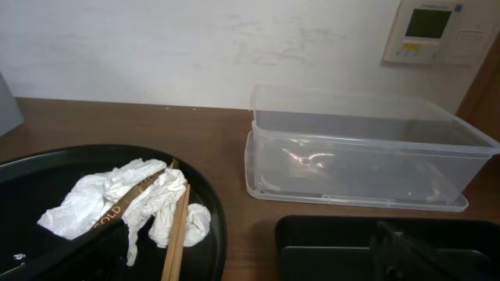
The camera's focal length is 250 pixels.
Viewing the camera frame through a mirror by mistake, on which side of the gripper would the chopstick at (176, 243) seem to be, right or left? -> right
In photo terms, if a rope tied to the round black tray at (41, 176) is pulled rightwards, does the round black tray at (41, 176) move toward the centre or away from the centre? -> toward the centre
